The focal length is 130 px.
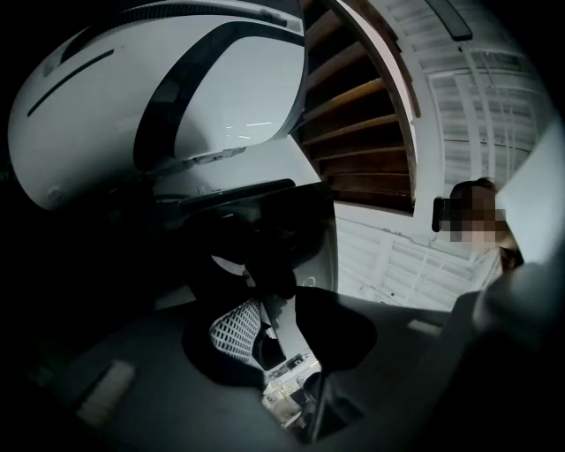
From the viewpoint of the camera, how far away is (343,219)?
75.38 inches

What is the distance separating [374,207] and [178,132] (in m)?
1.918

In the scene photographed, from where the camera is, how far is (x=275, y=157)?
1.549 metres

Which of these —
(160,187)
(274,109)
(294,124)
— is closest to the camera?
(274,109)

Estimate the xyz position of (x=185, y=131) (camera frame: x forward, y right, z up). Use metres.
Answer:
(0.214, -0.198, 0.197)

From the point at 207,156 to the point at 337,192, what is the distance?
1.910 metres

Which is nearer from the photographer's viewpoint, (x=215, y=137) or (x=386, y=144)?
(x=215, y=137)

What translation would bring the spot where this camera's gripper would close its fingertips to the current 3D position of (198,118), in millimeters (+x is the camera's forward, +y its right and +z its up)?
(96, -175, 272)

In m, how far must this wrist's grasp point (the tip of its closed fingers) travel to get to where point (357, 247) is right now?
2.432

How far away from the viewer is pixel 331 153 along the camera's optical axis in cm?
141.9

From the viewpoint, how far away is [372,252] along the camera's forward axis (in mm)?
1844

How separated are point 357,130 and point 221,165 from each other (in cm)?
143.4

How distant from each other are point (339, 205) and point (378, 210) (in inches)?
23.39

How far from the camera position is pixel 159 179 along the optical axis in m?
1.052

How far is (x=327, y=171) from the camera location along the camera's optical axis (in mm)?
1752

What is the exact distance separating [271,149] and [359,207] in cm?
136.9

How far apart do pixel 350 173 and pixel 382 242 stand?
100.4 cm

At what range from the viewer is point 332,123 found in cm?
109.0

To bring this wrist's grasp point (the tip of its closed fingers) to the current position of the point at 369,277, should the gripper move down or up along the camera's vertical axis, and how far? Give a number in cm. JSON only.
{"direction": "down", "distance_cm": 88.7}

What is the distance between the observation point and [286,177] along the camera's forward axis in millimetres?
1702

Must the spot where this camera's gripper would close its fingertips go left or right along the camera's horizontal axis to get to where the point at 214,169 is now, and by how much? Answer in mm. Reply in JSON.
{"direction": "left", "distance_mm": 708}

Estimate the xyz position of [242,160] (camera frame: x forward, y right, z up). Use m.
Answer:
(1.392, -0.419, 0.728)

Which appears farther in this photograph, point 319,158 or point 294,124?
point 319,158

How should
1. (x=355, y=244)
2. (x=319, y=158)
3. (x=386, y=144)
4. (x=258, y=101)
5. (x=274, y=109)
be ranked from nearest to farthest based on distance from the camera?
1. (x=258, y=101)
2. (x=274, y=109)
3. (x=386, y=144)
4. (x=319, y=158)
5. (x=355, y=244)

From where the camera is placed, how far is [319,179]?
1933 millimetres

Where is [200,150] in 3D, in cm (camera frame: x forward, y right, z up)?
(29.9, -20.9, 19.8)

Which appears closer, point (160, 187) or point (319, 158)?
point (160, 187)
